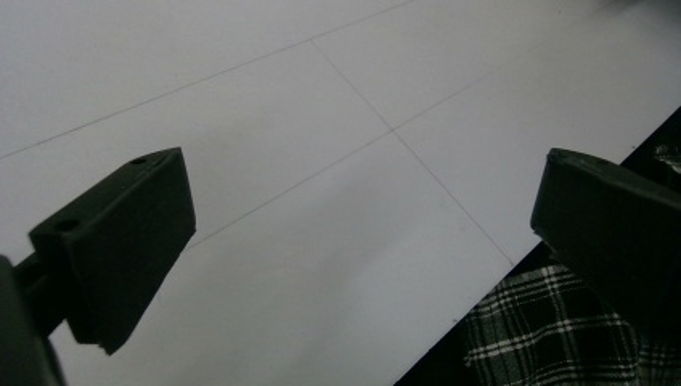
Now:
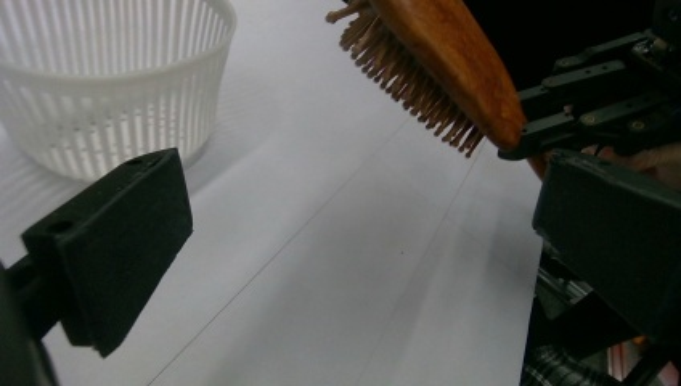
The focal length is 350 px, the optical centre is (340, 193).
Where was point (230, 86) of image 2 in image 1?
out of view
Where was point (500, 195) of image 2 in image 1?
out of view
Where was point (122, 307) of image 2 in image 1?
on the gripper
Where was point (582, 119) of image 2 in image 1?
out of view
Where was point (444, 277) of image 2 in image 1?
[600, 39]
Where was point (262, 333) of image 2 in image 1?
[435, 21]
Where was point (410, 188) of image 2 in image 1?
out of view
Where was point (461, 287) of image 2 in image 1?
[618, 50]
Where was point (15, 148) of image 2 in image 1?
out of view
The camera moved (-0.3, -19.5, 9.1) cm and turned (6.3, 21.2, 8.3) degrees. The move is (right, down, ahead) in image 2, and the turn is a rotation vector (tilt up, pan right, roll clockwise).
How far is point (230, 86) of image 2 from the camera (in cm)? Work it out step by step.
Match in image 1: out of view, so can't triangulate
Depth ≈ 32.6 cm
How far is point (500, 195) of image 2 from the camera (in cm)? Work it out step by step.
Match in image 1: out of view, so can't triangulate
Depth ≈ 40.2 cm
